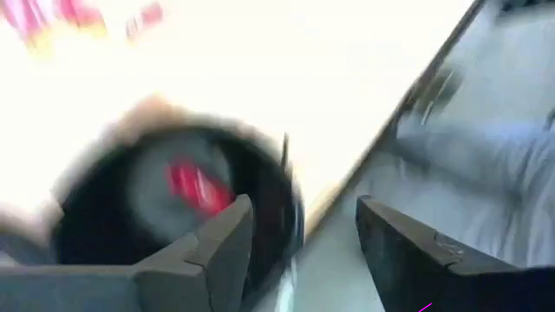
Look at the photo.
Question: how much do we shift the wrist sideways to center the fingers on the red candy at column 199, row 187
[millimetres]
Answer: Left 87 mm.

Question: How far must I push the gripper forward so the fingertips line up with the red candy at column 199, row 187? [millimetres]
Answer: 143 mm.

